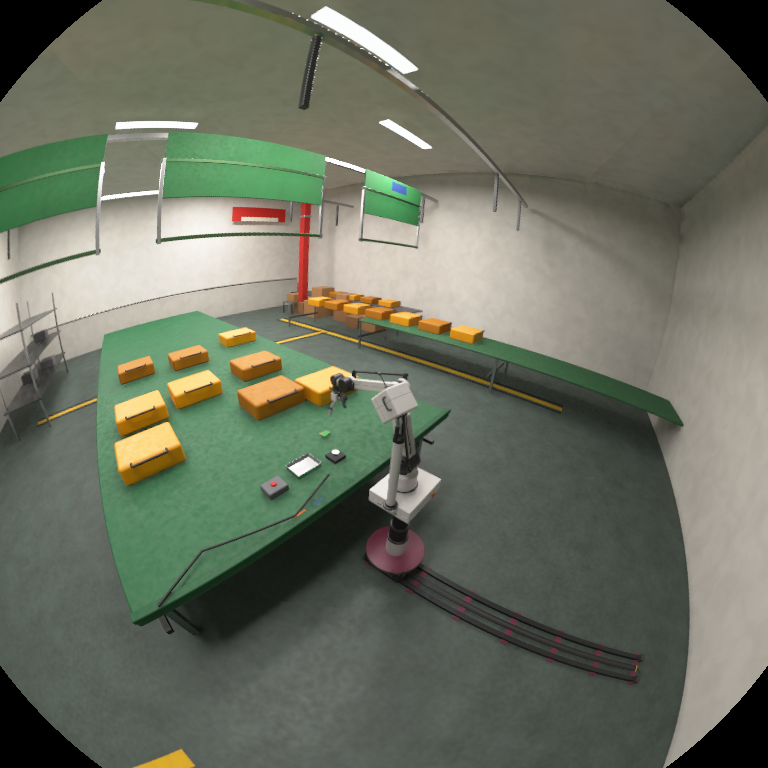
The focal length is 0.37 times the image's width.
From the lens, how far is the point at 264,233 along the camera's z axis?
3468mm

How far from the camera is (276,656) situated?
1257 mm

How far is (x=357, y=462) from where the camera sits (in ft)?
6.95

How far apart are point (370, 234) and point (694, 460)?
11153 millimetres

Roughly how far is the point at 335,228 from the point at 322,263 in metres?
1.71

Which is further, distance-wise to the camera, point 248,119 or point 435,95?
point 248,119

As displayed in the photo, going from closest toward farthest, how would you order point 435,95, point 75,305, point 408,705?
point 408,705
point 435,95
point 75,305

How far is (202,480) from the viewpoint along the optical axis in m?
1.71

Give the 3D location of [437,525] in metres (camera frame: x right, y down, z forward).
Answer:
(0.527, 1.394, 2.563)

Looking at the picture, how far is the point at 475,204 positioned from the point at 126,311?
1214.8cm

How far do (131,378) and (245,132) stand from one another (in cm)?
561.1

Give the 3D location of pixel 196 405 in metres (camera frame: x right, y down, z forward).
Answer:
(-2.002, 0.230, 2.611)

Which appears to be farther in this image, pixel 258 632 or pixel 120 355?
pixel 120 355

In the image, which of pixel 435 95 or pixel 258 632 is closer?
pixel 258 632

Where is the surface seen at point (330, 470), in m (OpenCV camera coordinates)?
(-0.391, 0.632, 2.009)

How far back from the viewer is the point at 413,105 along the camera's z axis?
3.38 meters

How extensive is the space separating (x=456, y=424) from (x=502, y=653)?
3295mm

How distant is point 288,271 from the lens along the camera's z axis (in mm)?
12450

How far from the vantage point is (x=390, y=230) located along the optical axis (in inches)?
359.09

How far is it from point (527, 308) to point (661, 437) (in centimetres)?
493.2

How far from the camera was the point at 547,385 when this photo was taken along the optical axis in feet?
19.76

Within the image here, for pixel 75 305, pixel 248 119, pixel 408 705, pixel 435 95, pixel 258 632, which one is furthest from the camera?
pixel 75 305

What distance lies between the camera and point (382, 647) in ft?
4.71
